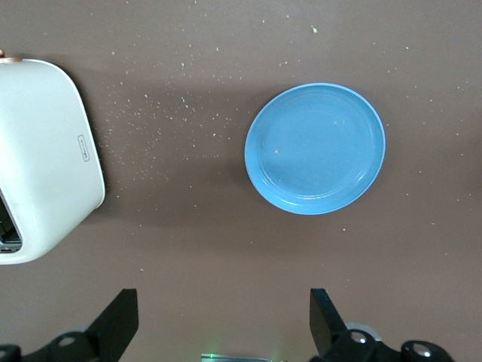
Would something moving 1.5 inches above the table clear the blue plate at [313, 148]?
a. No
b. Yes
b. Yes
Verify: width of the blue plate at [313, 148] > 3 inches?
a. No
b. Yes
b. Yes
